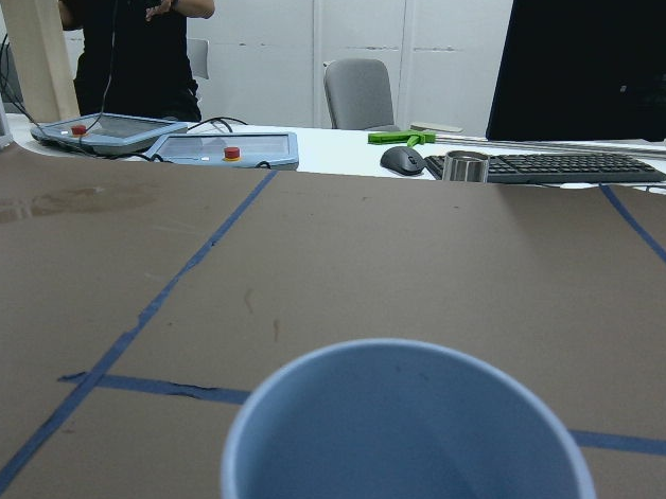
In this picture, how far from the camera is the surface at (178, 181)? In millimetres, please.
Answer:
Estimated at 592 millimetres.
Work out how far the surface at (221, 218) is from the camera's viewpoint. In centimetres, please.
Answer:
It's about 49.2 centimetres away.
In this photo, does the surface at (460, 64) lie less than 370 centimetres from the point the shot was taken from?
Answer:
yes
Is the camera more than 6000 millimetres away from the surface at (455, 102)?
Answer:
no
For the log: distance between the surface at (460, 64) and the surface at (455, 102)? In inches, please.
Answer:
That's roughly 7.0 inches.
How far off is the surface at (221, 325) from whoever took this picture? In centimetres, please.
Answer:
It's roughly 32.9 centimetres from the lens.
